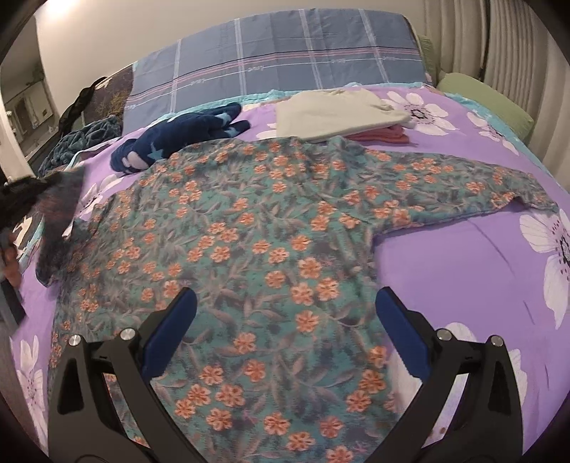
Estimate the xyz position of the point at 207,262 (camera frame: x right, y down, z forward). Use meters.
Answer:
(-0.080, 0.037, 0.210)

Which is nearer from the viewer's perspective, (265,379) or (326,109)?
(265,379)

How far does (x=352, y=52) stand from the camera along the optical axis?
734 mm

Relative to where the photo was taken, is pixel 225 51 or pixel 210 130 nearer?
pixel 210 130

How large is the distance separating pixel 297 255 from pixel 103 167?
28.41 inches

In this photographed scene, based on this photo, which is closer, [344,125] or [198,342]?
[198,342]

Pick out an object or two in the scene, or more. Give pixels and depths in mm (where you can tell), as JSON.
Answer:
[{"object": "blue plaid pillow", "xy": [285, 61], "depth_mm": 746}, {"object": "lifted sleeve", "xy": [57, 221]}, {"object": "purple flowered bedspread", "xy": [463, 271], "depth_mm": 146}, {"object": "folded cream garment", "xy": [335, 114], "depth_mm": 329}, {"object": "green pillow", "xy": [485, 103]}]

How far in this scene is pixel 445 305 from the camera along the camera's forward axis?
136 mm

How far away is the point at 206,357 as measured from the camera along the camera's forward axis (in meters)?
0.149

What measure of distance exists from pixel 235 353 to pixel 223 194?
0.196 meters

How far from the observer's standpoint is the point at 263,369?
0.141 m

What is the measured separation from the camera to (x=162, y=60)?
721 millimetres

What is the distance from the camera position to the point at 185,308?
9.5 centimetres

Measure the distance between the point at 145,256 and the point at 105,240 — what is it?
116 millimetres

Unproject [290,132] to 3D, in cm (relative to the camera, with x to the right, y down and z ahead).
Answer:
(0.7, -14.5, 31.5)

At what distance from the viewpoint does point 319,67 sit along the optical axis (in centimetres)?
76.1

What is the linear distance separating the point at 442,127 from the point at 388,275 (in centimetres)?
51.1

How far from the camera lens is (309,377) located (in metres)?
0.129
